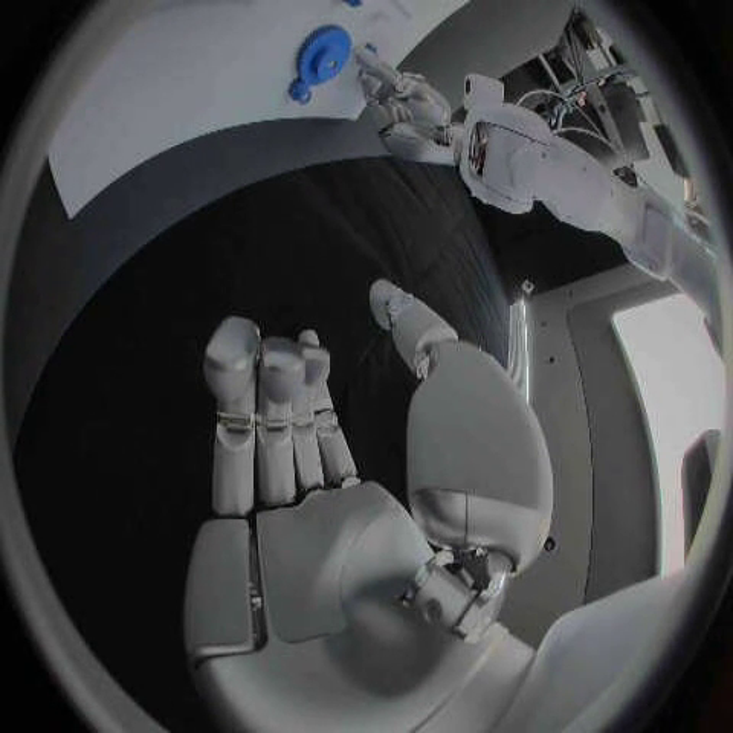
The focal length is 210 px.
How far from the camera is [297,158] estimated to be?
0.908 feet

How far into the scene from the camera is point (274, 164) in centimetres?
25.0

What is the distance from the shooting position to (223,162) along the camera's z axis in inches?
6.78

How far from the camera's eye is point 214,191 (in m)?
0.201

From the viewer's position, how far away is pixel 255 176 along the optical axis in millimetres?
244

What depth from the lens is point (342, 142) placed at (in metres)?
0.320

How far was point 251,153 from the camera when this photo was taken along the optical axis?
0.639 feet
